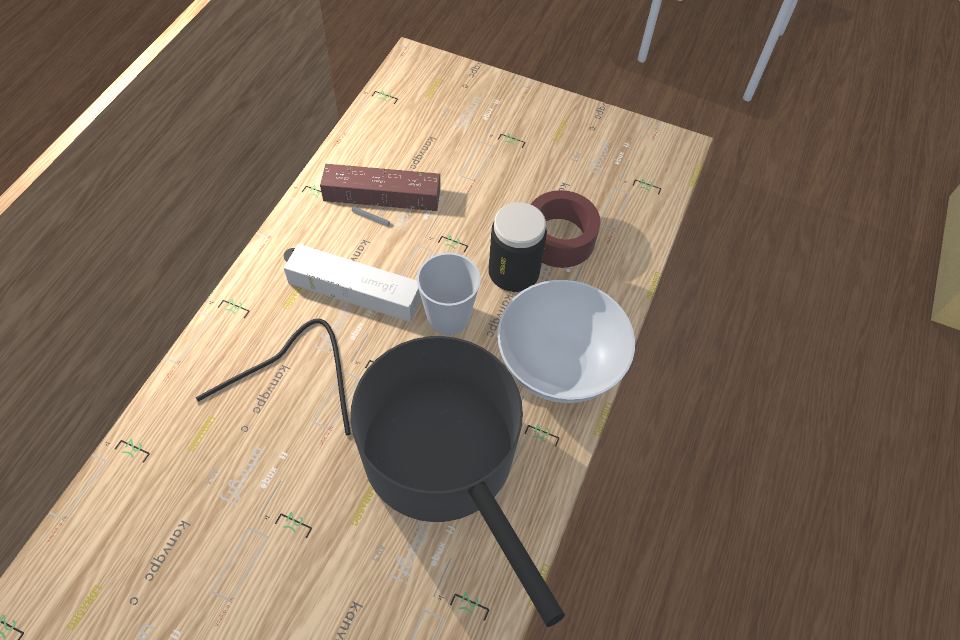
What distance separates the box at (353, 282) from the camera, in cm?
108.6 cm
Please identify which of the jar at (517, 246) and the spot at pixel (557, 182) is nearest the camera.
the jar at (517, 246)
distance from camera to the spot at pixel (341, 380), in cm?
104.5 cm
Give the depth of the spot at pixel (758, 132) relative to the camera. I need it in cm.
253.9 cm
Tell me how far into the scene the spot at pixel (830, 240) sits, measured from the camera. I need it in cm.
231.9 cm
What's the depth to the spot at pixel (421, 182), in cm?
118.7 cm
